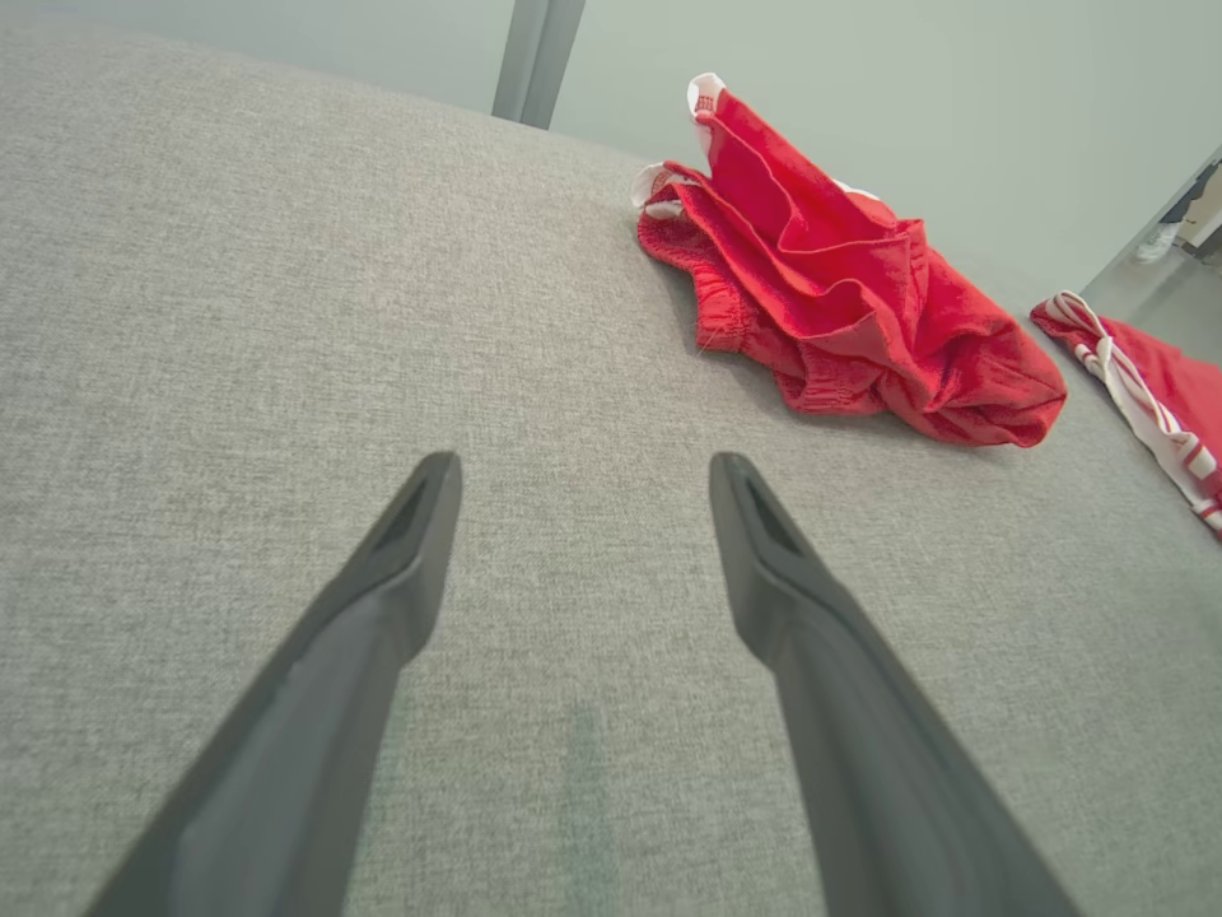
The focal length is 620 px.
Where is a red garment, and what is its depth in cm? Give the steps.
Pixel: (829, 291)
Opposite edges: (779, 385), (896, 219)
Apparent size = sqrt((896 - 779)**2 + (385 - 219)**2) = 203 px
Actual size ~ 7.6 cm
Distance = focal length * actual size / apparent size = 620 * 7.6 / 203 = 23.2 cm
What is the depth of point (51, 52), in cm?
25.9
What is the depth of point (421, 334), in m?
0.206
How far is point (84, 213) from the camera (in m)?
0.194
